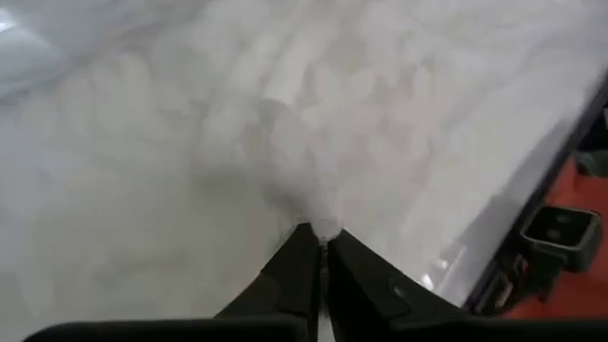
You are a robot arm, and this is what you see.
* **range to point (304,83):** 19.0 cm
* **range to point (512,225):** 33.1 cm
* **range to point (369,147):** 21.8 cm
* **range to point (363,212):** 21.3 cm
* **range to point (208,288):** 16.0 cm
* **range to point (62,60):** 13.1 cm
